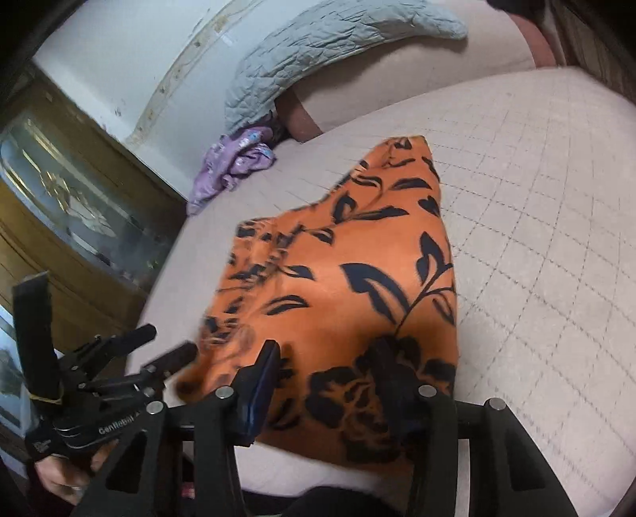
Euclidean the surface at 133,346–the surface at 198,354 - 0.088 meters
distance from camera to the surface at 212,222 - 0.579 meters
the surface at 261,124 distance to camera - 0.558 meters
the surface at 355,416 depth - 0.099 meters
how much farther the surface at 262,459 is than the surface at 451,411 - 0.107 meters
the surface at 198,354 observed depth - 0.192 meters
